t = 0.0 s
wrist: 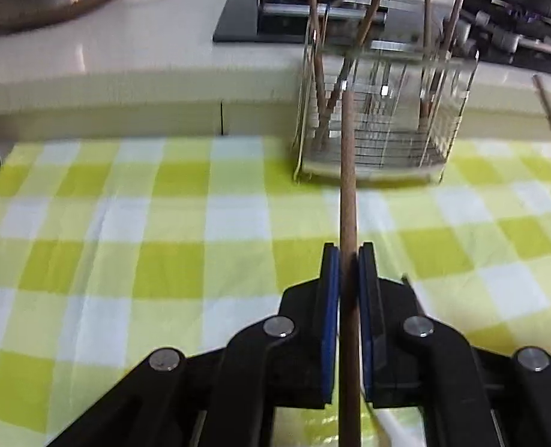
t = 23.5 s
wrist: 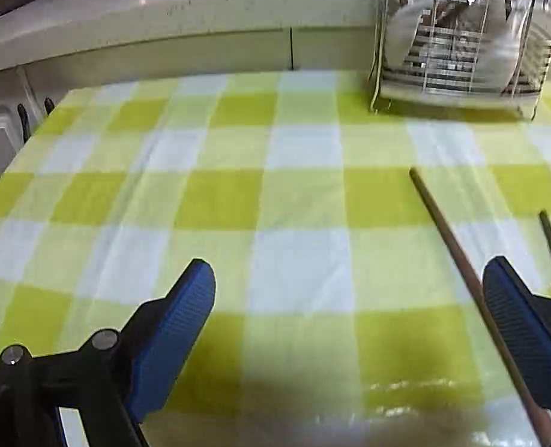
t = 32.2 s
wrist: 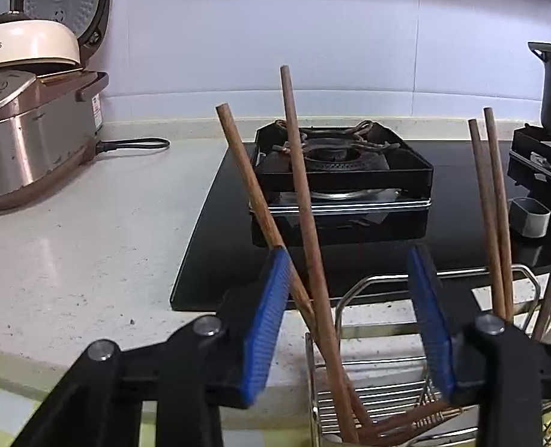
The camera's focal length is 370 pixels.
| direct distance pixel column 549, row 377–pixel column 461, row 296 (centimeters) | 3.4 |
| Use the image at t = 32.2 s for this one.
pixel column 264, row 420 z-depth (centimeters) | 27.5 |
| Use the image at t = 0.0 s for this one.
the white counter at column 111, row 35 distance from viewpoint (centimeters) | 43.2 |
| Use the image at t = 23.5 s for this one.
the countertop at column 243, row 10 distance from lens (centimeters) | 30.7 |
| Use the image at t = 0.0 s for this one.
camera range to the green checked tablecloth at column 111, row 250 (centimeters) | 29.9 |
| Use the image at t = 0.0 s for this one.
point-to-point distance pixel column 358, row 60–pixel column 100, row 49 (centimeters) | 32.7 |
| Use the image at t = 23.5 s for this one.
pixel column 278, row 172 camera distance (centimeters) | 26.5 |
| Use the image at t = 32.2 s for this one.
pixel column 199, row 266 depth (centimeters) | 32.2 |
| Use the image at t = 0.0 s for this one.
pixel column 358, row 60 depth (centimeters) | 26.9 |
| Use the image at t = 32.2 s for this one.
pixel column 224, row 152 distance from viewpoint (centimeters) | 65.0 |
